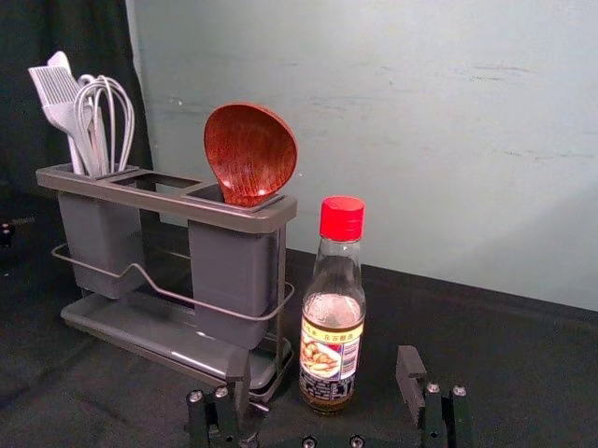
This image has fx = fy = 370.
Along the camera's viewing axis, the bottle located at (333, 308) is 25 centimeters out.
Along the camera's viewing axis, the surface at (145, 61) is 89 centimeters out.
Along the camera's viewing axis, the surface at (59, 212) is 68 centimeters out.
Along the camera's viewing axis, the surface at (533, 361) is 36 centimeters out.
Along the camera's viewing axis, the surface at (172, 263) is 51 centimeters out.
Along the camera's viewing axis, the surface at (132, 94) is 89 centimeters out.
